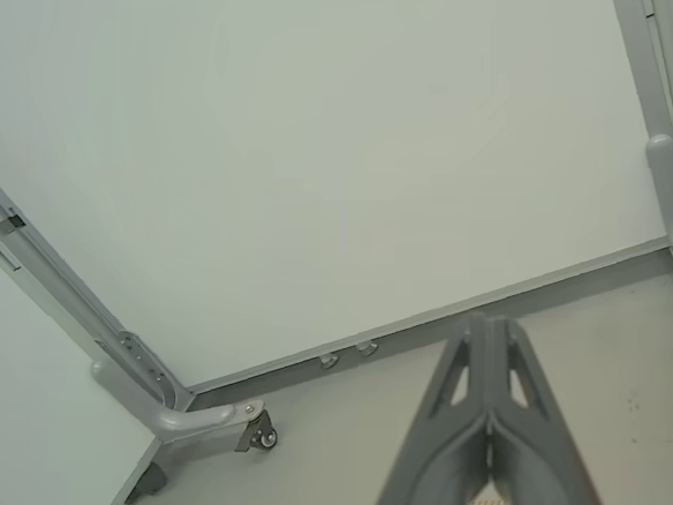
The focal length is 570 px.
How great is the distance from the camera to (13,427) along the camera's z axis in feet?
2.884

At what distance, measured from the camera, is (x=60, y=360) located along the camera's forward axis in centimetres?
97.0

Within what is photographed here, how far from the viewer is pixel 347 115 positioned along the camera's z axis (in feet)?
2.676

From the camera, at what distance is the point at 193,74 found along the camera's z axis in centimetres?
84.6

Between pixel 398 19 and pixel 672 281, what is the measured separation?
21.71 inches

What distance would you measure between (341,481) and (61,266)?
605 millimetres

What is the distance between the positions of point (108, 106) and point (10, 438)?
0.483 metres

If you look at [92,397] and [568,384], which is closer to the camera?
[568,384]

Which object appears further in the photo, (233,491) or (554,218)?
(233,491)

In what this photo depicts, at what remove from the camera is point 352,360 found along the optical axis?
1097mm

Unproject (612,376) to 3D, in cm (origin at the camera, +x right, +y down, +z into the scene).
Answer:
(36.9, 16.8, 69.8)

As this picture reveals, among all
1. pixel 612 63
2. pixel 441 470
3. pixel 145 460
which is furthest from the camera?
pixel 145 460

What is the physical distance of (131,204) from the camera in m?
0.984

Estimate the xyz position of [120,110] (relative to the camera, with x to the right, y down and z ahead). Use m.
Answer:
(-0.300, -0.201, 0.903)

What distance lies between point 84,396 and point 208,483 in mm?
245

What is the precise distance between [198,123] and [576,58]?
0.535m

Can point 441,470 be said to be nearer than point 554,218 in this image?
Yes

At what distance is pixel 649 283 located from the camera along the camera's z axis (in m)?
0.806

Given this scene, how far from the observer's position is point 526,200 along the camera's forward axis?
0.802m

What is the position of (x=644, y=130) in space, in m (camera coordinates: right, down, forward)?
(0.414, -0.168, 0.708)

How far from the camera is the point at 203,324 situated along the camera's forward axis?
108.0 centimetres

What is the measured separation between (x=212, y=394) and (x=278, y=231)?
0.427 meters

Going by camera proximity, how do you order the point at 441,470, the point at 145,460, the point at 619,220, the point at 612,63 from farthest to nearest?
the point at 145,460 → the point at 619,220 → the point at 612,63 → the point at 441,470
